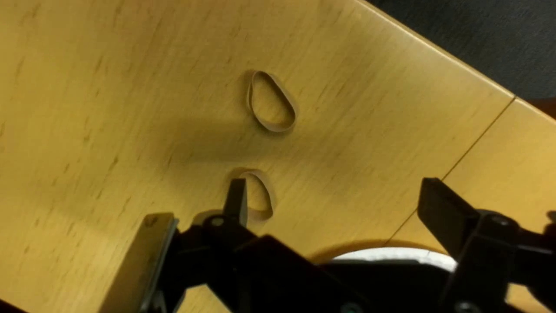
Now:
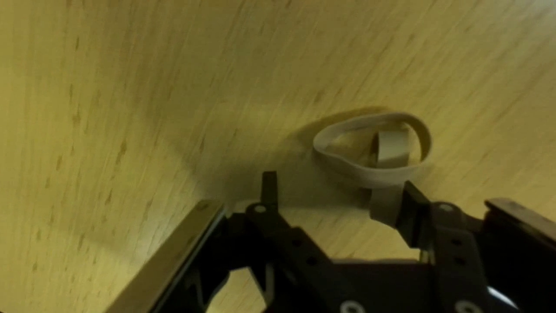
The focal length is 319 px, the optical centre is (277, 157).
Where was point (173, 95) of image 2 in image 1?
[153, 129]
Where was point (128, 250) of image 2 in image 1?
[107, 234]
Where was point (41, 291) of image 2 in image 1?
[27, 271]
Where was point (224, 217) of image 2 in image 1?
on the gripper
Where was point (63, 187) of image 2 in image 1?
[65, 185]
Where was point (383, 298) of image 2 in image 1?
on the gripper
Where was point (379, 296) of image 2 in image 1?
on the gripper
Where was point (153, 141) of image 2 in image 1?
[137, 157]
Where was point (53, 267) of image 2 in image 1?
[42, 248]
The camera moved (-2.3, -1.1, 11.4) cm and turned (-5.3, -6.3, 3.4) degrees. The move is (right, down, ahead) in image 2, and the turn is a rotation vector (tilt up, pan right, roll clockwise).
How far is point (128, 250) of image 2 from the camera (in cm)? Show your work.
In image 1: (107, 234)
Lens distortion: small
Without the rotation = (107, 234) rotated by (5.3, 6.3, -3.4) degrees = (156, 209)
Disparity in y = 209 − 250 = -41 px
Pixels from centre = 209 − 157 = 52 px
Depth = (focal length × move down − pixels from centre × move ahead) / disparity = (319 × (-1.1) − 52 × 11.4) / (-41) = (-350.9 − 592.8) / (-41) = -943.7 / (-41) = 23.0 cm
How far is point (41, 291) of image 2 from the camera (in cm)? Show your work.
In image 1: (27, 271)
Lens distortion: small
Without the rotation = (27, 271) rotated by (5.3, 6.3, -3.4) degrees = (91, 244)
Disparity in x = 91 − 41 = 50 px
Pixels from centre = 91 − 277 = -186 px
Depth = (focal length × move right − pixels from centre × move ahead) / disparity = (319 × (-2.3) − (-186) × 11.4) / 50 = (-733.7 − (-2120.4)) / 50 = 1386.7 / 50 = 27.7 cm
